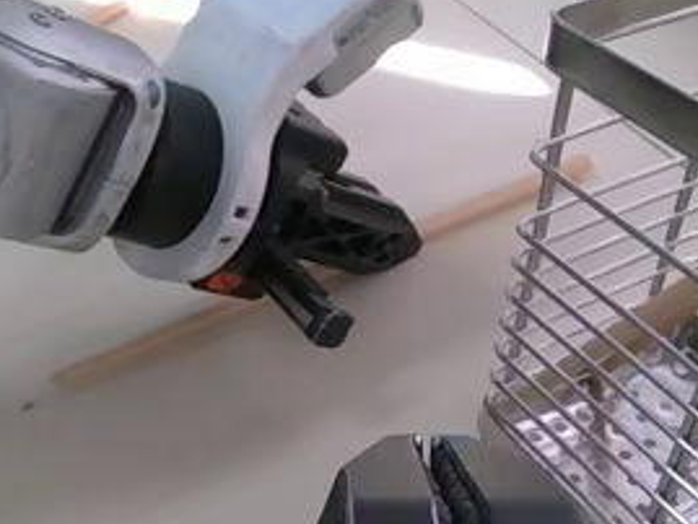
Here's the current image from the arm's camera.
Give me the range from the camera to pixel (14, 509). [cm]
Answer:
Roughly 28.6 centimetres.
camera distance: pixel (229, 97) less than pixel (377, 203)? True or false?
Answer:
True.
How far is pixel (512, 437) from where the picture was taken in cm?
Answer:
Roughly 30.5 centimetres.
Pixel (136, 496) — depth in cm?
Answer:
Roughly 29.3 centimetres.
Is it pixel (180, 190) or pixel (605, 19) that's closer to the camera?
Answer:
Pixel (605, 19).
